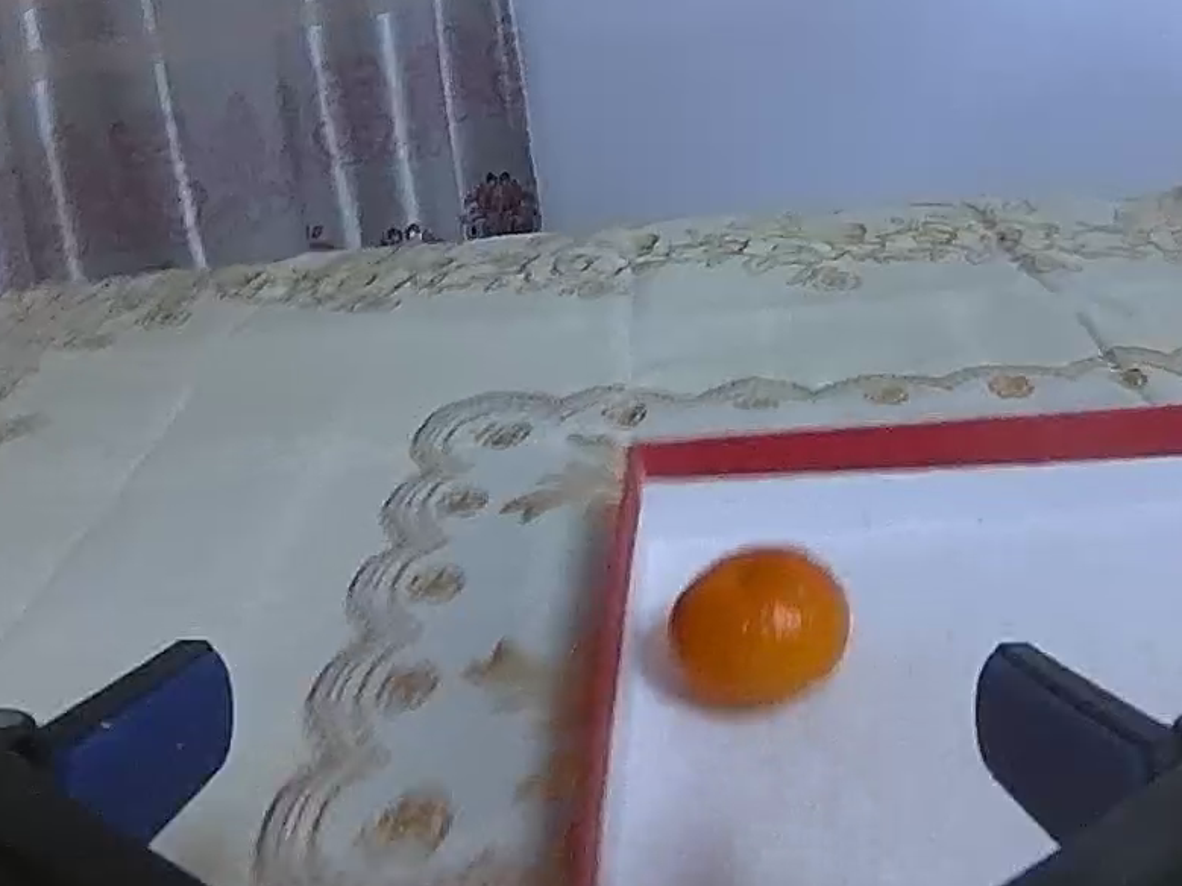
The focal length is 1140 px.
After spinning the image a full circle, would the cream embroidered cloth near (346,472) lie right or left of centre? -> left
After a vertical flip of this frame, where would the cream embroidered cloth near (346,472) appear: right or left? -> left
